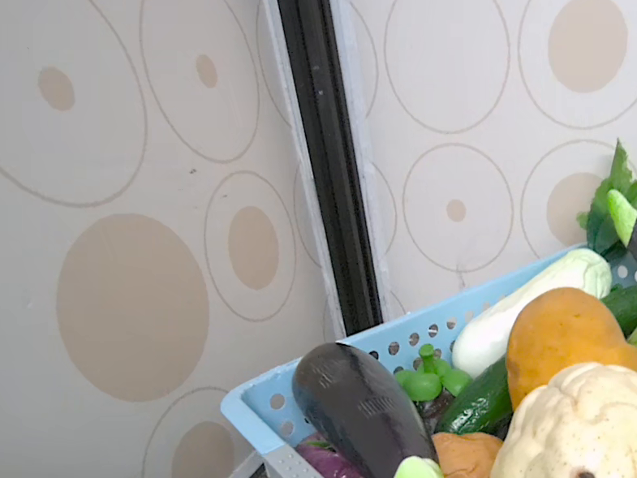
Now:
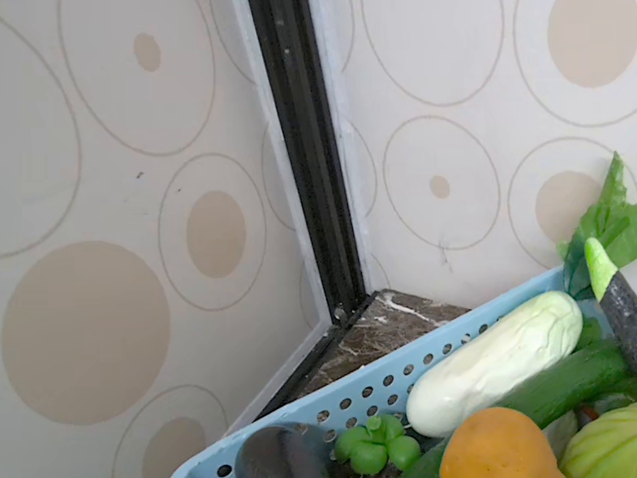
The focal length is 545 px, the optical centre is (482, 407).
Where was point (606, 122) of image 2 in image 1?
[605, 121]
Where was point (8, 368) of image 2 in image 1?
[60, 316]
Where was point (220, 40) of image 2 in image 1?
[264, 82]
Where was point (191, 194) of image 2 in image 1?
[234, 203]
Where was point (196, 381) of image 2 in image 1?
[229, 387]
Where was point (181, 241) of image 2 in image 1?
[223, 243]
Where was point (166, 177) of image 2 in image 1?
[215, 181]
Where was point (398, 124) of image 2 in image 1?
[416, 157]
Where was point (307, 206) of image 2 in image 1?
[332, 240]
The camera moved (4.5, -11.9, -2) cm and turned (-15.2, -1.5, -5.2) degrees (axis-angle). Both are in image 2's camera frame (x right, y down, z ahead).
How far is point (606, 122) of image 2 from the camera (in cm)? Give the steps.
Same point in image 1: (605, 121)
Lens distortion: small, but non-square pixels can throw off triangulation
Depth ≈ 37.3 cm
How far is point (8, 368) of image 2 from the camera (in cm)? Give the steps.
Same point in image 1: (60, 316)
Lens distortion: small
Without the rotation = (60, 316) rotated by (15.2, 1.5, 5.2) degrees = (62, 119)
Shift in y = 119 - 368 = -249 px
Pixels from centre = 119 - 407 = -288 px
Depth = (focal length × move down - pixels from centre × move ahead) / shift = (545 × (-11.9) - (-288) × (-2)) / (-249) = (-6485.5 - 576) / (-249) = -7061.5 / (-249) = 28.4 cm
